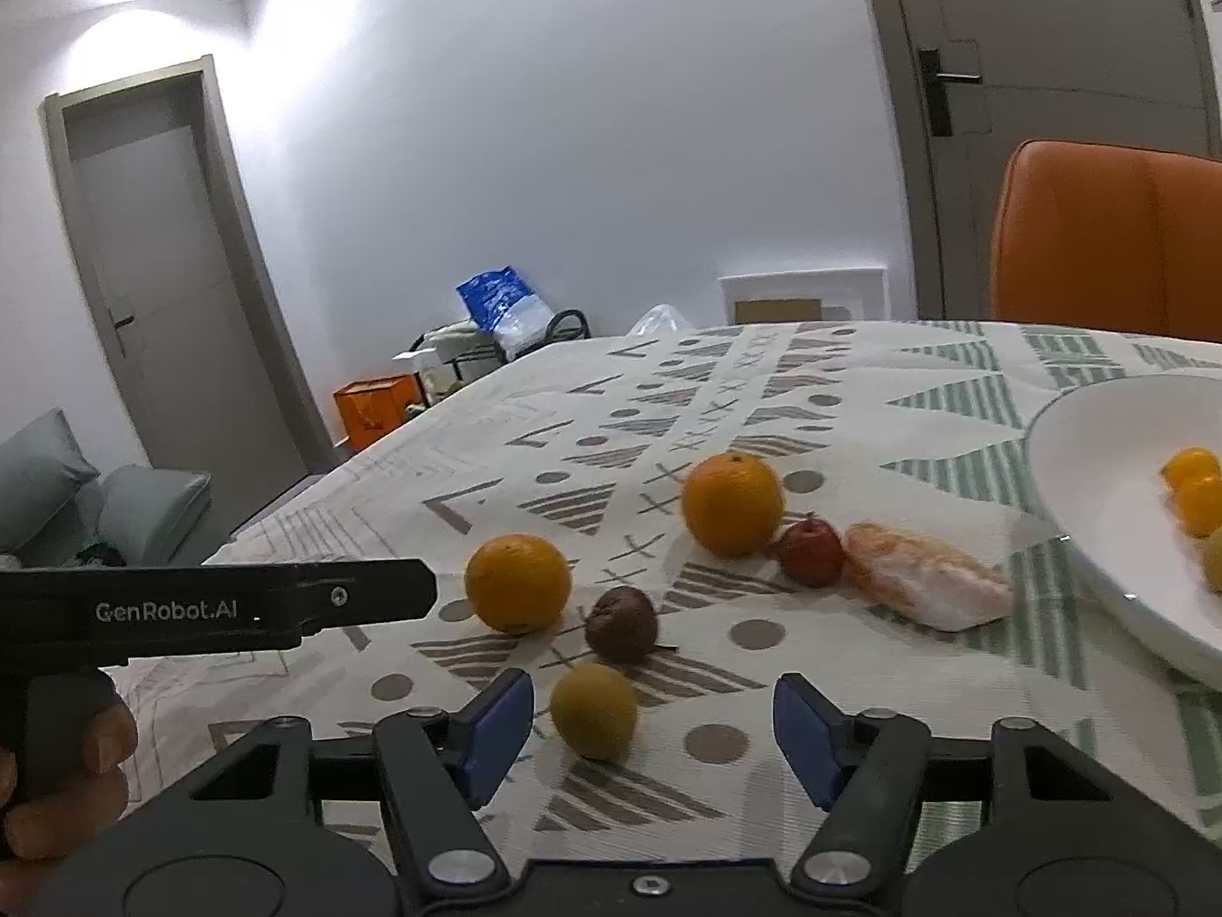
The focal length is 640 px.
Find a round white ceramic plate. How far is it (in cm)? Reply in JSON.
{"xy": [1102, 441], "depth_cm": 21.8}
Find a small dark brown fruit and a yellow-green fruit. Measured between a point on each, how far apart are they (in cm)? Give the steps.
Small dark brown fruit: pixel (621, 627), depth ≈ 20.3 cm
Yellow-green fruit: pixel (592, 708), depth ≈ 17.3 cm
Offset across the image ≈ 1.9 cm
Depth offset = 20.3 - 17.3 = 3.0 cm
Straight-line distance = sqrt(offset across the image^2 + depth offset^2) = sqrt(1.9^2 + 3.0^2) = 3.6 cm
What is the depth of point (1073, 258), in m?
0.524
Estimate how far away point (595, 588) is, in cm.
25.3
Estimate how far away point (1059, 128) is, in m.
1.073
